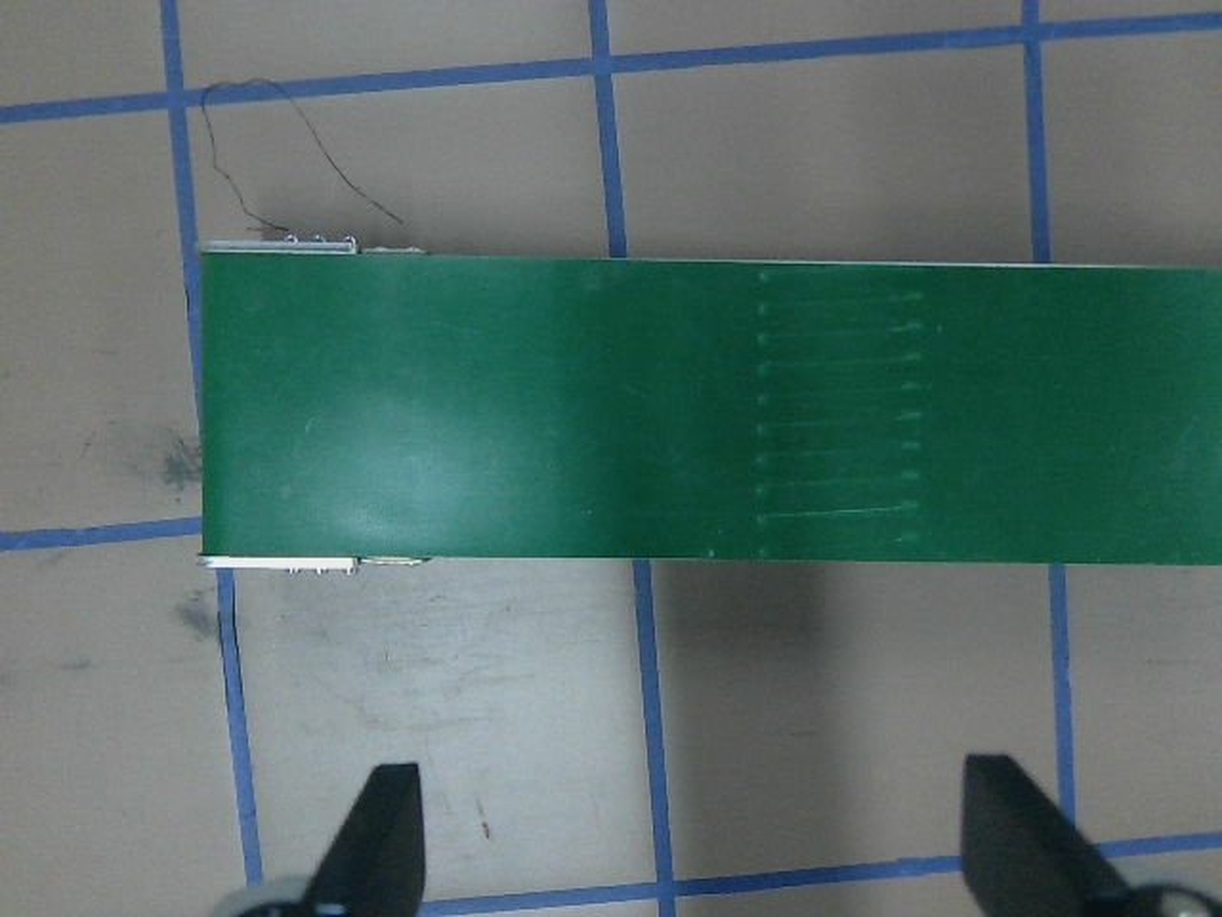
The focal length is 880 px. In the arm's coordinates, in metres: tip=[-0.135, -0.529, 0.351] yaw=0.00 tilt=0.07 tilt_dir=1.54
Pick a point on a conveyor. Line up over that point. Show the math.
Conveyor: at (573, 413)
Going straight down, the gripper lands at: (640, 553)
Gap right in the image ≈ -0.033 m
Gap up in the image ≈ 0.071 m
Image right, in the arm's axes = (cos(yaw), sin(yaw)) = (cos(0.00), sin(0.00)) = (1.000, 0.000)
Image up, in the arm's axes = (-sin(yaw), cos(yaw)) = (0.000, 1.000)
Move = gap right · image right + gap up · image up = -0.033 · (1.000, 0.000) + 0.071 · (0.000, 1.000) = (-0.033, 0.071) m
New position = tip + move = (-0.135, -0.529) + (-0.033, 0.071) = (-0.168, -0.458) m
Length of the move = √((-0.033)² + 0.071²) = 0.078 m
Already lined up (within 0.02 m)? 0.078 ≥ 0.02, so no
